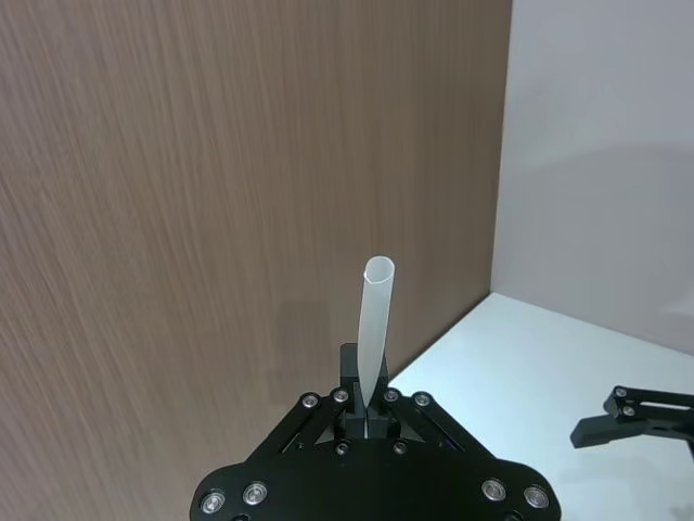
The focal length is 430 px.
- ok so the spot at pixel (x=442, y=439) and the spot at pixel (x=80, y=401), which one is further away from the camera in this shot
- the spot at pixel (x=80, y=401)
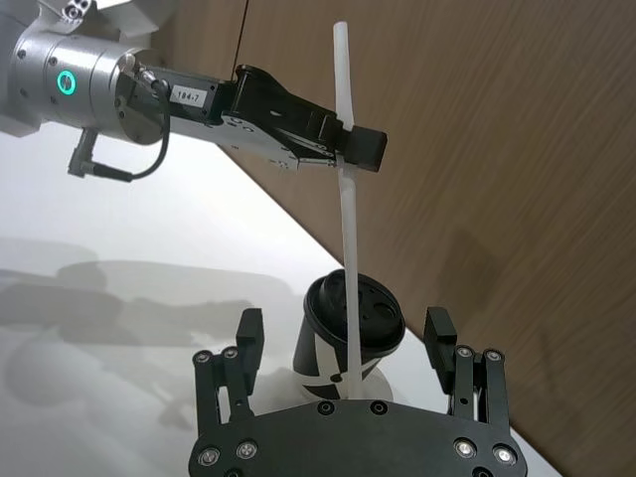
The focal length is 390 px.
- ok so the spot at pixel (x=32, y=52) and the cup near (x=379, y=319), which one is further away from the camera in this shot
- the cup near (x=379, y=319)
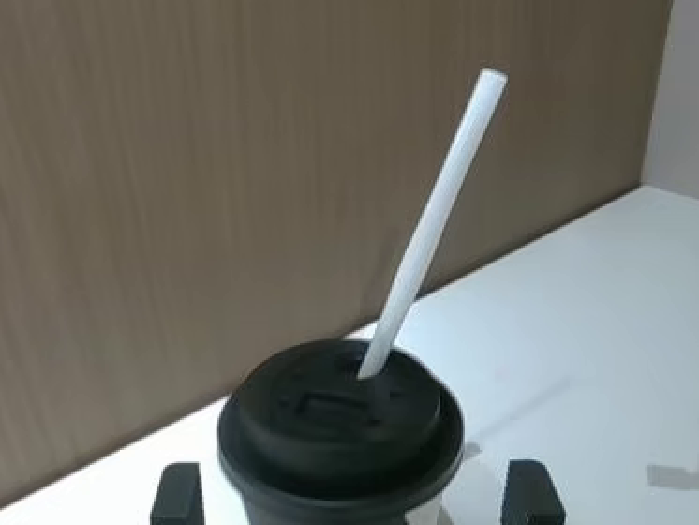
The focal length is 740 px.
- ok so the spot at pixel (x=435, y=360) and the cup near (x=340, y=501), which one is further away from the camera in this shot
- the spot at pixel (x=435, y=360)
